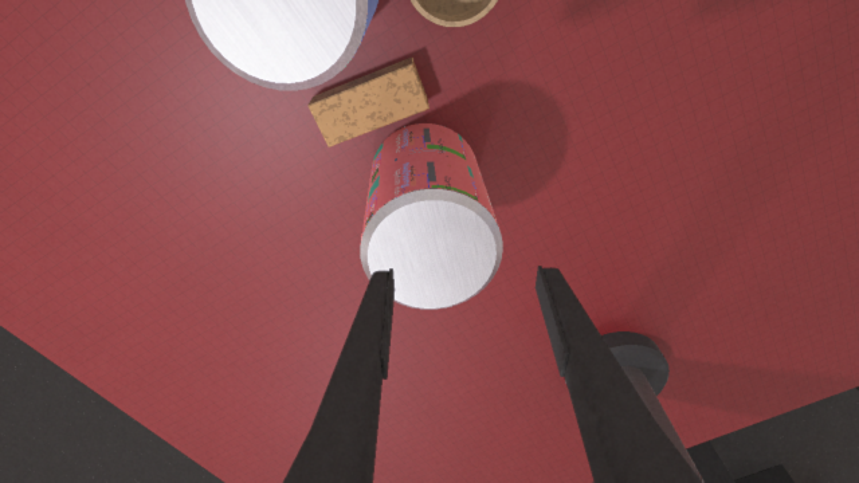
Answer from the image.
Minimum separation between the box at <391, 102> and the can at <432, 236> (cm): 1.0
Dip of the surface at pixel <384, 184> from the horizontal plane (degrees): 90
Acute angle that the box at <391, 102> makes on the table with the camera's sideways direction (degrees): 20
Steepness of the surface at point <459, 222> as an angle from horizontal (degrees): 0
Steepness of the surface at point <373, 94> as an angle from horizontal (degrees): 0
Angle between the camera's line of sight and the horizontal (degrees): 59
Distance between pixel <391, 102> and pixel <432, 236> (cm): 10.0
